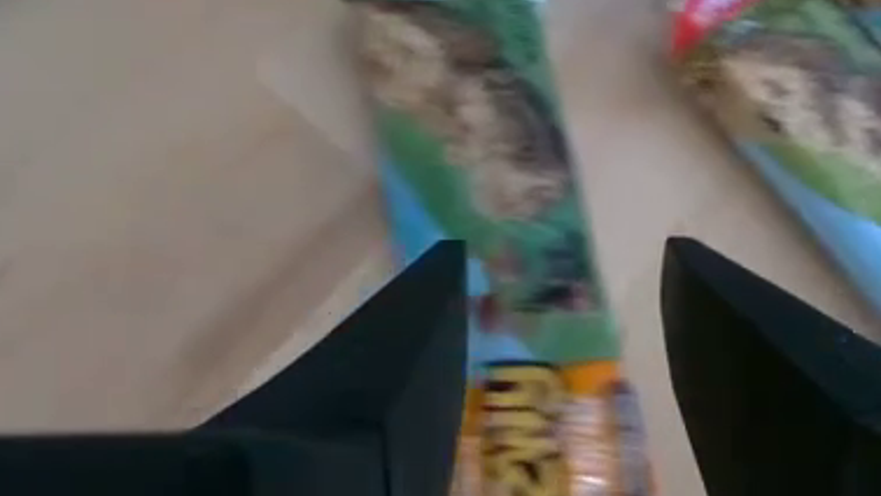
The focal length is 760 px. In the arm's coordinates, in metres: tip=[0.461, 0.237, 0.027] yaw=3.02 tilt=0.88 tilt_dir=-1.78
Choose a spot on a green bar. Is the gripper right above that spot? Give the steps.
Green bar: at (485, 173)
Spot straight below the gripper: (549, 297)
Offset right in the image ≈ -0.011 m
Offset up in the image ≈ 0.021 m
Image right, in the arm's axes = (cos(yaw), sin(yaw)) = (cos(3.02), sin(3.02)) = (-0.993, 0.121)
Image up, in the arm's axes = (-sin(yaw), cos(yaw)) = (-0.121, -0.993)
Move = offset right × image right + offset up × image up = -0.011 × (-0.993, 0.121) + 0.021 × (-0.121, -0.993) = (0.008, -0.022) m
New position = tip + move = (0.461, 0.237) + (0.008, -0.022) = (0.469, 0.215) m
Distance to move = √(0.008² + (-0.022)²) = 0.023 m
Lined up (within 0.02 m)? 0.023 ≥ 0.02, so no
